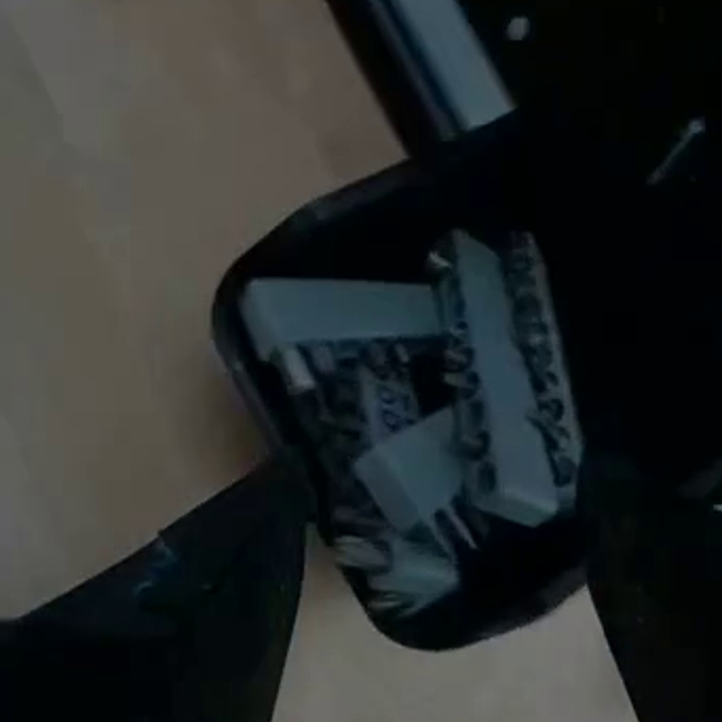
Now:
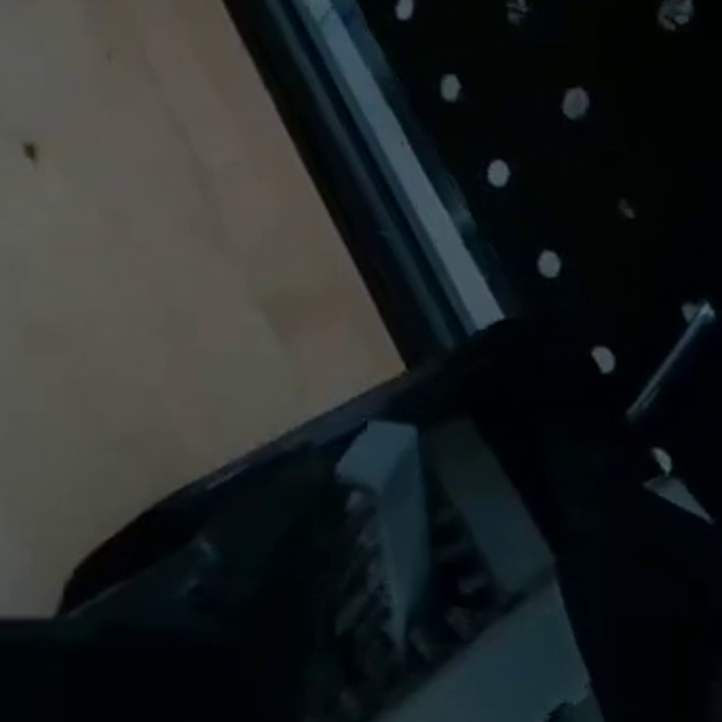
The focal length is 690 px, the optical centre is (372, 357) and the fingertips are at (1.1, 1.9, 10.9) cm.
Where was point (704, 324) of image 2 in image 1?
[694, 136]
